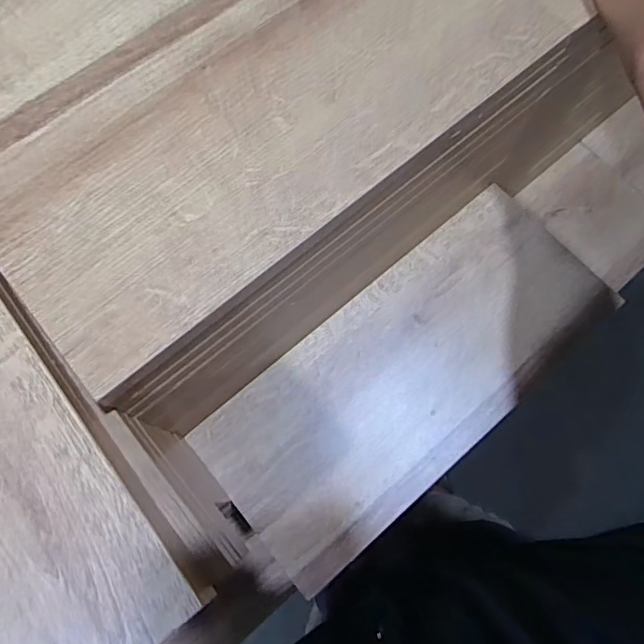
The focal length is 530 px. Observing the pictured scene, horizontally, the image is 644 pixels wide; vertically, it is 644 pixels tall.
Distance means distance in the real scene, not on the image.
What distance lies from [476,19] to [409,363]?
0.211 meters

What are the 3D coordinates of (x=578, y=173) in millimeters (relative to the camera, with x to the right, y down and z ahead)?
(264, -153, 541)

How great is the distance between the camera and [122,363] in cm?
22.3

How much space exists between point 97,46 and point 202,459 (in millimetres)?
250

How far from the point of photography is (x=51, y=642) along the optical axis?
190mm

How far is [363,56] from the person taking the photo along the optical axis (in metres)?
0.270

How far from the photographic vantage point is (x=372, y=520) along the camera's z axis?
34.0cm

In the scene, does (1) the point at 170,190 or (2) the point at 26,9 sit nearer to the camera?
(1) the point at 170,190

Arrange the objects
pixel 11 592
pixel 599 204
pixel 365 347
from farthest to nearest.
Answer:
1. pixel 599 204
2. pixel 365 347
3. pixel 11 592

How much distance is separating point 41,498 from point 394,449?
0.216m

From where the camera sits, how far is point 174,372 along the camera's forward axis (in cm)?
25.3

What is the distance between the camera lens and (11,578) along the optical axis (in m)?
0.197

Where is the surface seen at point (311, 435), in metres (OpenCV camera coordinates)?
(-0.007, 0.076, 0.353)

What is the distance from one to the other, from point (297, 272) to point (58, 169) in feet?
0.410

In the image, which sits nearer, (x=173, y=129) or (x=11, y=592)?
(x=11, y=592)

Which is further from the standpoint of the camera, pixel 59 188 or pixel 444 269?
pixel 444 269

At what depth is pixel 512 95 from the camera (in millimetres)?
282

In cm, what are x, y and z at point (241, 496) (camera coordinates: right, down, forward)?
(-5.3, 11.4, 34.3)

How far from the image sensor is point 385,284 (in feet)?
1.272

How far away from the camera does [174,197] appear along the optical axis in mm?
246

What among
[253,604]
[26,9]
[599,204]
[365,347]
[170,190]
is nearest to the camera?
[170,190]

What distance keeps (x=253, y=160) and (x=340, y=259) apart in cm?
7.4

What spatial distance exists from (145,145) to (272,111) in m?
0.064
